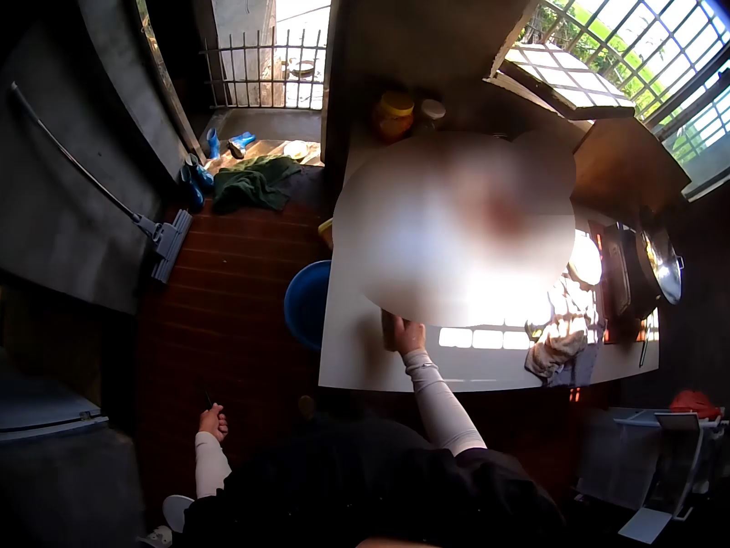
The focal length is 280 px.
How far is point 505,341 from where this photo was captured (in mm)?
698

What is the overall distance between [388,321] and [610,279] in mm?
919

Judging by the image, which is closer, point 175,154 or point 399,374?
point 399,374

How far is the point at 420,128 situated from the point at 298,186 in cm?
90.0

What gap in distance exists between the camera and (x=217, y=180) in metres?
1.383

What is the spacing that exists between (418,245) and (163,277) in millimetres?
1296

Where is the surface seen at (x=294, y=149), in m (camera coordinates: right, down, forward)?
(-0.463, -0.802, 1.646)

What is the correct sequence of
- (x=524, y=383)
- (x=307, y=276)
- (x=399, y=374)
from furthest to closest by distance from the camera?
1. (x=307, y=276)
2. (x=524, y=383)
3. (x=399, y=374)

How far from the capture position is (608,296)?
2.487 feet

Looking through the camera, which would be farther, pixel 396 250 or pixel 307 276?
pixel 307 276

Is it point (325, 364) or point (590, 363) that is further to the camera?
point (590, 363)

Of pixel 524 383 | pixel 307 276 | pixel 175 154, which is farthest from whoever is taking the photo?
pixel 175 154

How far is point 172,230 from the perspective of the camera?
1186 mm

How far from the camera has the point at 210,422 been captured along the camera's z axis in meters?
0.454

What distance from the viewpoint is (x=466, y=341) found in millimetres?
684

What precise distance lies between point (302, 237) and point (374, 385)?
0.919 meters

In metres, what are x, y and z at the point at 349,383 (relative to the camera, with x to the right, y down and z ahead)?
(-0.036, 0.237, 0.578)

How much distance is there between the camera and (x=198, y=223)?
131.4 centimetres

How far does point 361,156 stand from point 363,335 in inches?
19.93

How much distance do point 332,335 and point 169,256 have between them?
112.7 centimetres

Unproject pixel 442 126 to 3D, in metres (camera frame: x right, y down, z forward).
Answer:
(0.225, -0.437, 0.725)

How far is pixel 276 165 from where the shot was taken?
1475 mm

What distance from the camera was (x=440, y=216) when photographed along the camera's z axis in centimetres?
69.0
